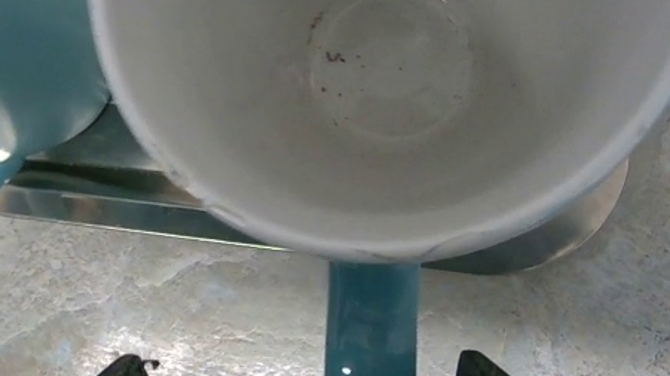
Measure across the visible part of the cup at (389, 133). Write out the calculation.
True span: about 6.5 cm
Edge pixels: (135, 133), (644, 133)
Span in pixels = 644 - 135 = 509 px
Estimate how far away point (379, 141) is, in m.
0.174
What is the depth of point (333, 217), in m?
0.083
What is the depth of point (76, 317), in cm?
20.0
